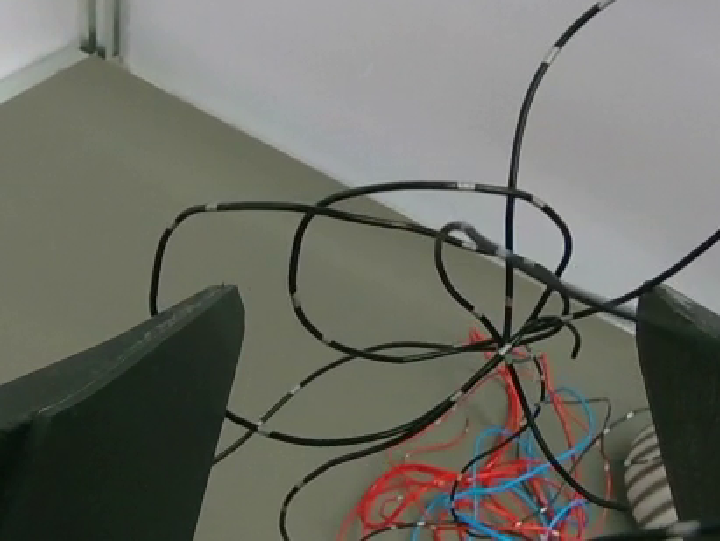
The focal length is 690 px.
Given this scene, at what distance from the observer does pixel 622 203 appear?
51.1 centimetres

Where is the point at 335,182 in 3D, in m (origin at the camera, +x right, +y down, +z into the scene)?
(-0.020, -0.073, 0.569)

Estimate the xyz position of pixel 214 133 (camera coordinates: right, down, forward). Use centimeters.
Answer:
(-12.0, -11.4, 57.4)

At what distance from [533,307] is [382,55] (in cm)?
23.0

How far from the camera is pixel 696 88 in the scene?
0.436 m

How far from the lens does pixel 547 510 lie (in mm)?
419

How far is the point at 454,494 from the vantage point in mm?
411

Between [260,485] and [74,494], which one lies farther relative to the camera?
[260,485]

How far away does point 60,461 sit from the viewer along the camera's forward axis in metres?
0.086

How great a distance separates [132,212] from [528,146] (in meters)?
0.296

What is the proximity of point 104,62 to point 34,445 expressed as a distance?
1.920ft

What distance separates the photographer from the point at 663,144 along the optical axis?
0.469 meters

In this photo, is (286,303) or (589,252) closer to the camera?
(286,303)

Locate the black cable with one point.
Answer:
(514, 177)

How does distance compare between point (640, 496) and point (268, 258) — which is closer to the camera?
point (640, 496)

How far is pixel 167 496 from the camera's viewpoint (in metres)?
0.117

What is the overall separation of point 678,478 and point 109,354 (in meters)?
0.098

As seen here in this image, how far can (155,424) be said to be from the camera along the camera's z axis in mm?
112
